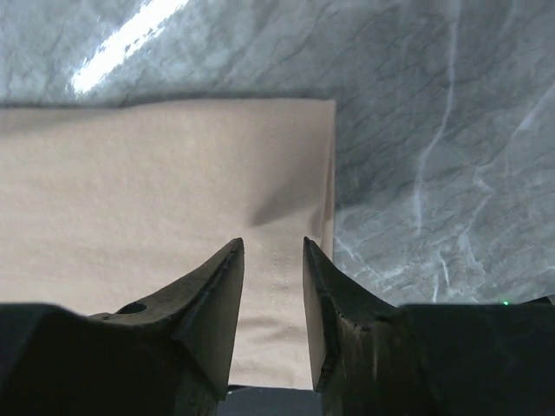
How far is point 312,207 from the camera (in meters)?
0.16

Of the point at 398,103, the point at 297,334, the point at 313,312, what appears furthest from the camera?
the point at 297,334

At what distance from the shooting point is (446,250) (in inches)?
6.66

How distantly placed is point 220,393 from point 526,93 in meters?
0.15

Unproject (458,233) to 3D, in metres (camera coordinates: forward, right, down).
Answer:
(0.162, 0.083, 0.013)

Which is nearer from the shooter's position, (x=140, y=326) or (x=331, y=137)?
(x=140, y=326)

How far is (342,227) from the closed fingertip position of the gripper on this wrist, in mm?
38

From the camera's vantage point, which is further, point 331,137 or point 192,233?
point 192,233

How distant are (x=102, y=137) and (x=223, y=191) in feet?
0.18

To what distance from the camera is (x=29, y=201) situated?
17.2 centimetres

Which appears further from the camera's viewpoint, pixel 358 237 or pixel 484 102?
pixel 358 237

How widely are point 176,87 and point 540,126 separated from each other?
139mm

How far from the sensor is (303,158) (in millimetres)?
143

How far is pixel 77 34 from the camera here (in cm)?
12.1

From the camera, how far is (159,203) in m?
0.17

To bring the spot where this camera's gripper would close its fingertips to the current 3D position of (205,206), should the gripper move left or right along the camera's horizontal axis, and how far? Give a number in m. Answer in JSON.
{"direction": "left", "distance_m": 0.033}

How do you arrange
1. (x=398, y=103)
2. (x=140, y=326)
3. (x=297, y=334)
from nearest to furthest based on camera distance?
(x=140, y=326) < (x=398, y=103) < (x=297, y=334)

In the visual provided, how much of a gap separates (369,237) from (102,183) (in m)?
0.13

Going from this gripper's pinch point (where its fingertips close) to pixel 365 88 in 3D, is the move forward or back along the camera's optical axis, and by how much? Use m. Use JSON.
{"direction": "back", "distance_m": 0.024}

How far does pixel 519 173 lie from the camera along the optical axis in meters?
0.14

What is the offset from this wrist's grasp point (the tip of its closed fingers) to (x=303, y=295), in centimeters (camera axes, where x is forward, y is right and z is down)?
(3.0, 1.6, 2.9)

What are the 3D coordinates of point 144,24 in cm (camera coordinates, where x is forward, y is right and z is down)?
(11.8, -4.9, -6.3)

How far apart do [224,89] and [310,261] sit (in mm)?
72

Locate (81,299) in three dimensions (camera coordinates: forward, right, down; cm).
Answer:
(21.9, -13.2, 6.0)

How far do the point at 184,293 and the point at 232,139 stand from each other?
2.85 inches

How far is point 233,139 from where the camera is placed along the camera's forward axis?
0.14 metres

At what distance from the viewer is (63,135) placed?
14.6 cm
